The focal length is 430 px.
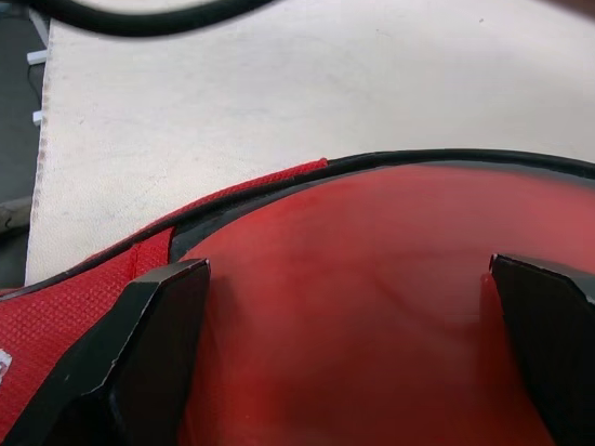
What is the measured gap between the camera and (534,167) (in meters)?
0.136

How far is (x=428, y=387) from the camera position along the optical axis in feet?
0.300

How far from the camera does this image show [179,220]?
125 millimetres

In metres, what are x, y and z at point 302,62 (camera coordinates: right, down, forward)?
(0.002, -0.072, 0.195)

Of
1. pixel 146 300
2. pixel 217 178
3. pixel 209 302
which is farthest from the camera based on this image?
pixel 217 178

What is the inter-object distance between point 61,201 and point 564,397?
0.157 m

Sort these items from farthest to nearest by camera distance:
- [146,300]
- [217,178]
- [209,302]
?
1. [217,178]
2. [209,302]
3. [146,300]

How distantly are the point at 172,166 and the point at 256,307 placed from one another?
0.082m

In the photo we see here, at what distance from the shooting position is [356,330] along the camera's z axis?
0.324ft

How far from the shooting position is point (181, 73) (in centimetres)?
19.5

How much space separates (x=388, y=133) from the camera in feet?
0.558

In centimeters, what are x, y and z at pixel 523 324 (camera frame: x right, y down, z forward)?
(4.6, 2.1, 8.8)

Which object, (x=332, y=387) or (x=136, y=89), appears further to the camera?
(x=136, y=89)

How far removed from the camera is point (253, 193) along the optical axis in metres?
0.133

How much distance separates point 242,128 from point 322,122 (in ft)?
0.106

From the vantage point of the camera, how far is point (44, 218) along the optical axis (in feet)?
0.490

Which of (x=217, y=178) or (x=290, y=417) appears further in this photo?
(x=217, y=178)

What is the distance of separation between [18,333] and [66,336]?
1.3 centimetres

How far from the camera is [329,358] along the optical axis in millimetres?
96

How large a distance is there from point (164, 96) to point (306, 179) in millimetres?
89

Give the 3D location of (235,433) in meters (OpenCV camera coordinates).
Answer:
(-0.013, 0.043, 0.087)

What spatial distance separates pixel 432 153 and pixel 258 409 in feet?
0.302

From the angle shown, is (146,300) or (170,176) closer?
(146,300)
